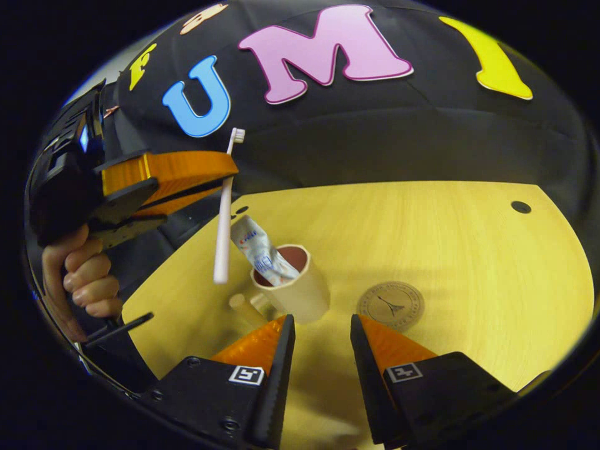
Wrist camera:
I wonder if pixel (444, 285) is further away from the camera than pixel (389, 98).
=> no
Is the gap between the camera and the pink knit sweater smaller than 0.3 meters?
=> I don't see the pink knit sweater anywhere in the frame.
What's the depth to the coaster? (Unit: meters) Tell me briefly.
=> I'd estimate 0.222 meters.
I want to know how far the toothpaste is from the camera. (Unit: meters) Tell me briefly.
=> It's roughly 0.203 meters from the lens.
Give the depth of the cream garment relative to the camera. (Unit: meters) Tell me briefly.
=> I can't find the cream garment in this picture.
